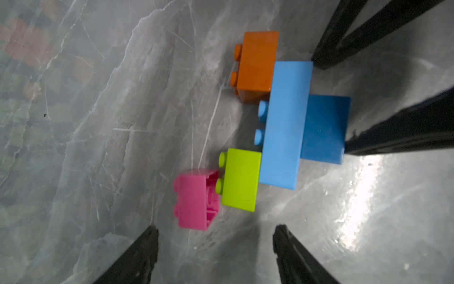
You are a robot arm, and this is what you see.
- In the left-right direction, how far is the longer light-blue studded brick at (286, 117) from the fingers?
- 35 millimeters to the right.
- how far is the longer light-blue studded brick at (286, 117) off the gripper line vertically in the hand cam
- 61 millimeters up.
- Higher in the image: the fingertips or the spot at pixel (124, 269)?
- The fingertips.
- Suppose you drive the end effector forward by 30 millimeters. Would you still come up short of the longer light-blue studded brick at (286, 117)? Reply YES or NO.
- NO.
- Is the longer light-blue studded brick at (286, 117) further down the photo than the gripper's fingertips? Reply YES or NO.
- NO.
